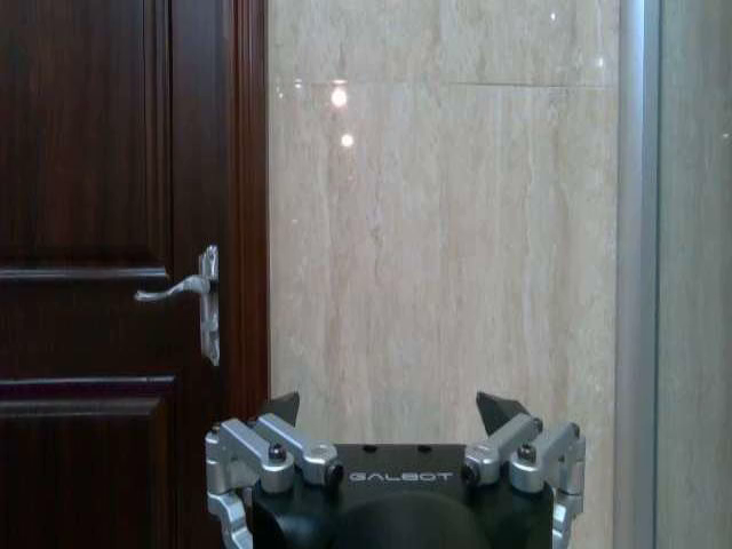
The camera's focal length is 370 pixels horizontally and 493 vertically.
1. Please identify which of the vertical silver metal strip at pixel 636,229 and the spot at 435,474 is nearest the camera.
spot at 435,474
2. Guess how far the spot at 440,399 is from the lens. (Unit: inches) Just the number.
21.1
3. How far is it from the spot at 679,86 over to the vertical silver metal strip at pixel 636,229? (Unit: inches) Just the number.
6.1
